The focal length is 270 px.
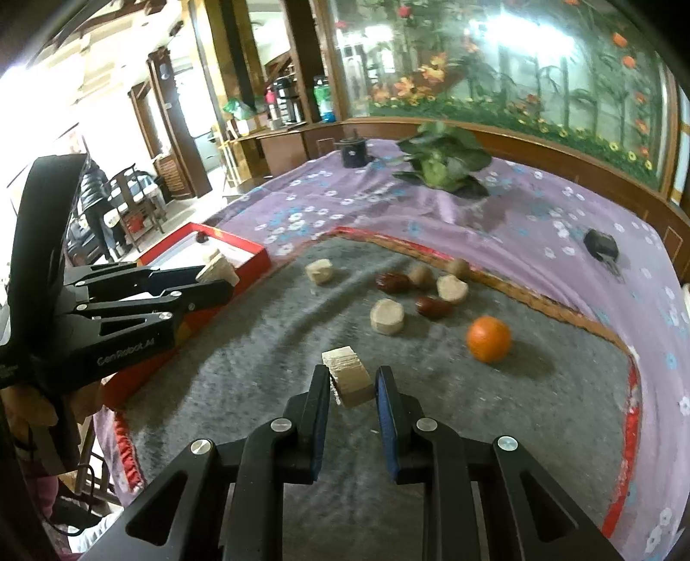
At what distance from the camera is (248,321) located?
0.248 metres

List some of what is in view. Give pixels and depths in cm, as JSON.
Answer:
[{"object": "tan chunk", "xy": [348, 376], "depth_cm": 11.4}]

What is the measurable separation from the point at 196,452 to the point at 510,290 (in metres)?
0.259

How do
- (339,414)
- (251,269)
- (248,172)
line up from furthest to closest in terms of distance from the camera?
(248,172)
(251,269)
(339,414)

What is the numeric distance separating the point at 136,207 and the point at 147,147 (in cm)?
205.8

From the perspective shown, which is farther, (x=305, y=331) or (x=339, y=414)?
(x=305, y=331)

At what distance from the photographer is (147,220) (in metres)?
2.856

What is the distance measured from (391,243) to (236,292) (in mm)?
180

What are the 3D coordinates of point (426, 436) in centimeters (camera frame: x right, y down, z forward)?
(2.3, 3.8, 6.9)

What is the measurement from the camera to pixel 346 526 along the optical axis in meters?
0.121

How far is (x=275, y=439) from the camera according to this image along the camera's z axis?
0.224ft

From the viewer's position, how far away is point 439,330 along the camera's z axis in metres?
0.210

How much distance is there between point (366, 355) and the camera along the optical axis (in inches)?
8.09

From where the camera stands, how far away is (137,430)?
17.2cm

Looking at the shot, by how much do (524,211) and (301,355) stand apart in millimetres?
382

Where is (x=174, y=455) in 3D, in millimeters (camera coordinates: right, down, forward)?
(-142, 121, 159)

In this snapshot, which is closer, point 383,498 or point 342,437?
point 383,498

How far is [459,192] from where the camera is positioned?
37.5 cm
